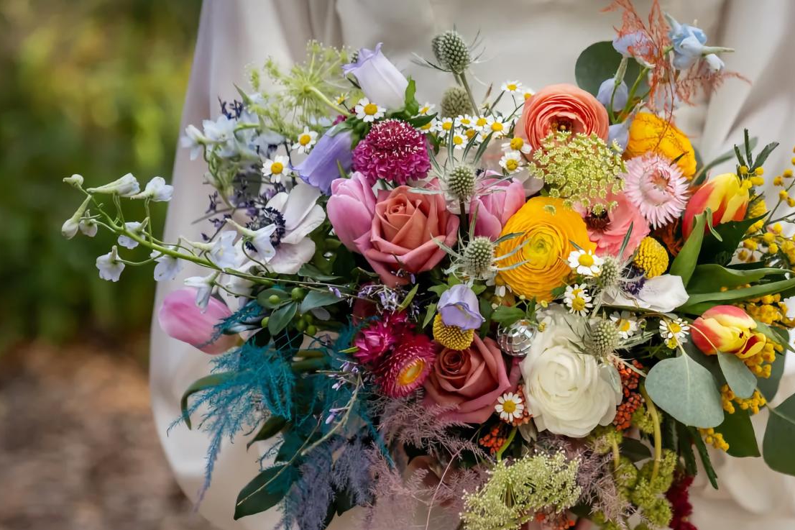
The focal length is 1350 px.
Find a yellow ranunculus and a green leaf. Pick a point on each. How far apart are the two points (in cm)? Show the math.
Yellow ranunculus: at (541, 247), depth ≈ 89.1 cm
Green leaf: at (734, 295), depth ≈ 92.0 cm
Gap in the image plane ≈ 13.6 cm
Depth gap = 92.0 - 89.1 = 2.9 cm
Total distance = √(gap in the image plane² + depth gap²) = √(13.6² + 2.9²) = 13.9 cm
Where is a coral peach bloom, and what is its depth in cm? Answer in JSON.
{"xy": [407, 234], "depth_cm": 88.6}
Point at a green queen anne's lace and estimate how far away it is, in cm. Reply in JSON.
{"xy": [520, 495], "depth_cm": 87.1}
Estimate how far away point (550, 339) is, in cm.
90.4
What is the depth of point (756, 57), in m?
1.117
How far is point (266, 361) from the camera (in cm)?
91.9
